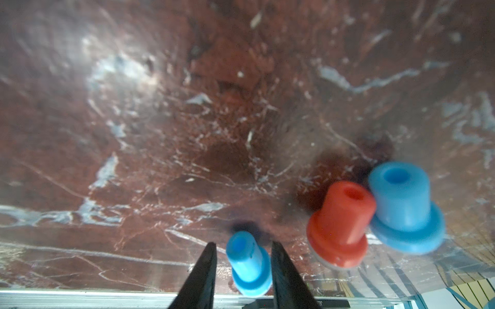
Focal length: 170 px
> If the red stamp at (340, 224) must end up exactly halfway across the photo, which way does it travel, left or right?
left
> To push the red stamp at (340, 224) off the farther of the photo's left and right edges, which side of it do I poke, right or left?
right
